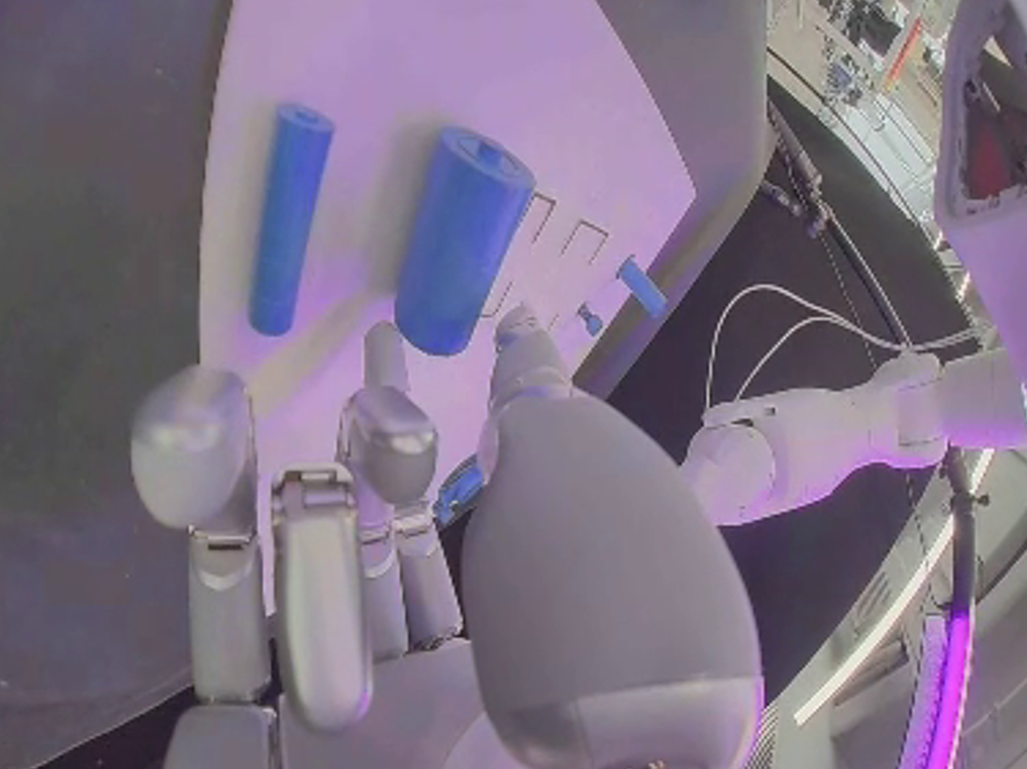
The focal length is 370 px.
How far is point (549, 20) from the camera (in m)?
0.096
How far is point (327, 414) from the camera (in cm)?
16.8
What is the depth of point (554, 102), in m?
0.124
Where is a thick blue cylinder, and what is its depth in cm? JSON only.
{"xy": [475, 198], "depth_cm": 9.9}
